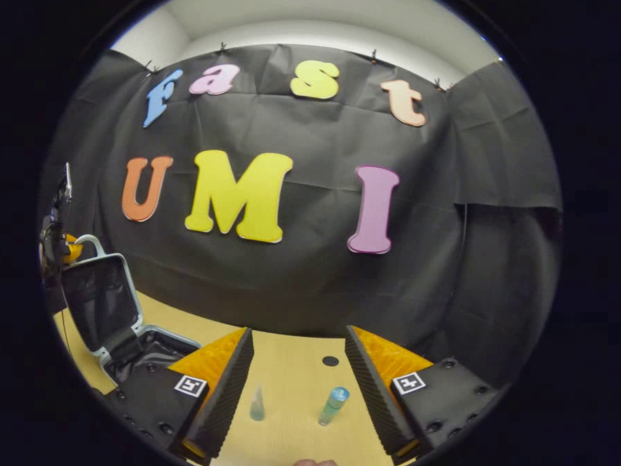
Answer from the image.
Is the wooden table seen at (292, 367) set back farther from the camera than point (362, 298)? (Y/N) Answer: N
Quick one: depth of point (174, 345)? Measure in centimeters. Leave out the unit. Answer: 47.3
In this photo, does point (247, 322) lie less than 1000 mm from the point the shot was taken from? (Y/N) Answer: Y
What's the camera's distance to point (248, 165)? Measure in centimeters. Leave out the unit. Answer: 71.3
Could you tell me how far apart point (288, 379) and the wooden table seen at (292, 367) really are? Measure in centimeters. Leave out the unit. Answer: 6.3
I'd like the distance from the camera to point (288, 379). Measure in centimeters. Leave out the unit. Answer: 50.2
